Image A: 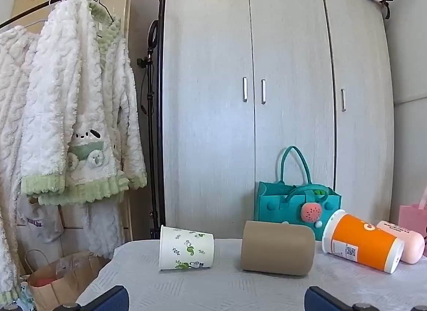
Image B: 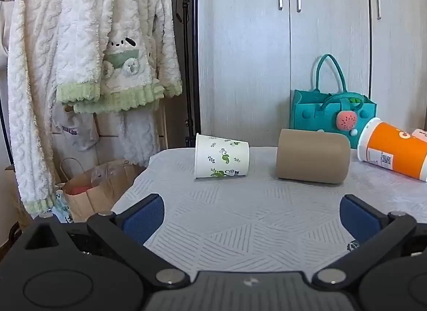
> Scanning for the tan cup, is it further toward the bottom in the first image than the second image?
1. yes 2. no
1
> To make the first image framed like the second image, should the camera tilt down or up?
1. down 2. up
1
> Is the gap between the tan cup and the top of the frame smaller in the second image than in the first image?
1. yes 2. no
1
